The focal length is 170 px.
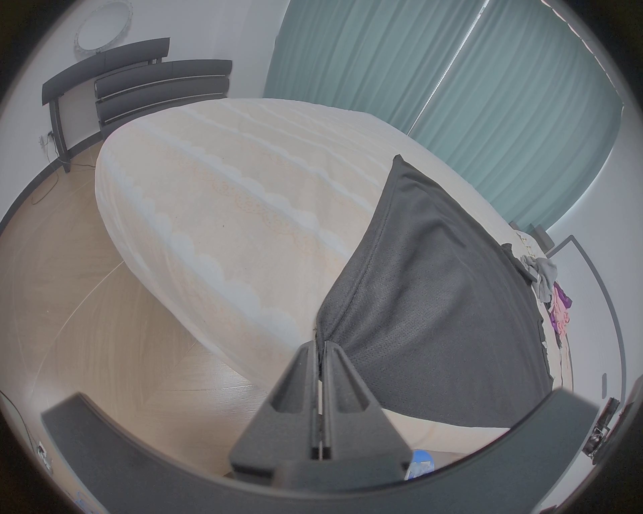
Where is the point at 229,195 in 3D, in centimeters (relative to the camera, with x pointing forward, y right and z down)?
(12.6, -7.4, -4.9)

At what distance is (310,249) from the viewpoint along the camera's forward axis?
0.410 ft

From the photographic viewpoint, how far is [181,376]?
315 mm

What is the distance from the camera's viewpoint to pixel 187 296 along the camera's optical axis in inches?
4.02

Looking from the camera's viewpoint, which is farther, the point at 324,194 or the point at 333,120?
the point at 333,120

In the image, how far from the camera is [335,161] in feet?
0.743

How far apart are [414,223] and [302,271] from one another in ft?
0.508

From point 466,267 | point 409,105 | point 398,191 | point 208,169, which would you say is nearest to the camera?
point 208,169

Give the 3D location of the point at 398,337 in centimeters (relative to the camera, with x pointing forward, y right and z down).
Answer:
(11.0, 5.5, 5.7)

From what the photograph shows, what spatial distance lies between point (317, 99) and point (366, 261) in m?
2.055

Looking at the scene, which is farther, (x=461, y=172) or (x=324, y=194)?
(x=461, y=172)

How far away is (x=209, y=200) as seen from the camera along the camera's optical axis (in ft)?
0.384

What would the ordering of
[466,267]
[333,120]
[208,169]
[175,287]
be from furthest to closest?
[333,120], [466,267], [208,169], [175,287]

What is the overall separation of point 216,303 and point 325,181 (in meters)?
0.160

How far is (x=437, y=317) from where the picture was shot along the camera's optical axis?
12.8cm

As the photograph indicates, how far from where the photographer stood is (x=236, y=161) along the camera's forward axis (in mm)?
153

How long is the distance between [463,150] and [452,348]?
1.716m

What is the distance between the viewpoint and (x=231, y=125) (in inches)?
7.92

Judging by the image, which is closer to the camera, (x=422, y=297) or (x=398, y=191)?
(x=422, y=297)

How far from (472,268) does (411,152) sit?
0.550 meters

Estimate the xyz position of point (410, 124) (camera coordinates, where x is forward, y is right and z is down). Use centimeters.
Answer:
(116.7, 76.4, -113.5)

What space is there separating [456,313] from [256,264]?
18.2cm

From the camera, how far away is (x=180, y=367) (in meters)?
0.327
